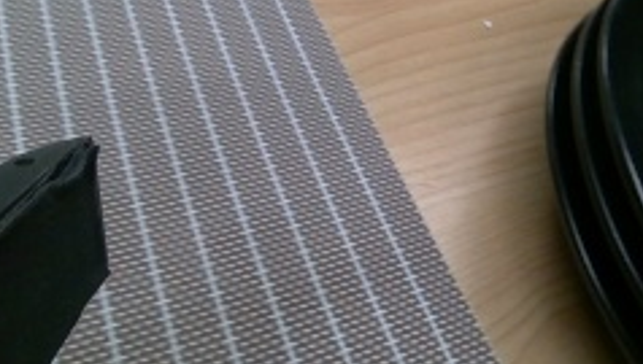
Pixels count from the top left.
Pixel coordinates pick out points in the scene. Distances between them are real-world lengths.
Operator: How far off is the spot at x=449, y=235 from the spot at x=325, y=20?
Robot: 9.0 cm
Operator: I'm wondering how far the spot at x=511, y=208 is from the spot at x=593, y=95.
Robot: 4.4 cm
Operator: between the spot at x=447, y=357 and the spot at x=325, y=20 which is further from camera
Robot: the spot at x=325, y=20
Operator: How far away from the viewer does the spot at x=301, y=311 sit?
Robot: 15.2 cm
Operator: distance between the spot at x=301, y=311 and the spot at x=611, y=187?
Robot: 8.3 cm
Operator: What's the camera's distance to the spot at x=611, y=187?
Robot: 14.4 cm
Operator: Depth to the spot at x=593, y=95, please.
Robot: 15.9 cm
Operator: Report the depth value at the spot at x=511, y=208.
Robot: 18.4 cm
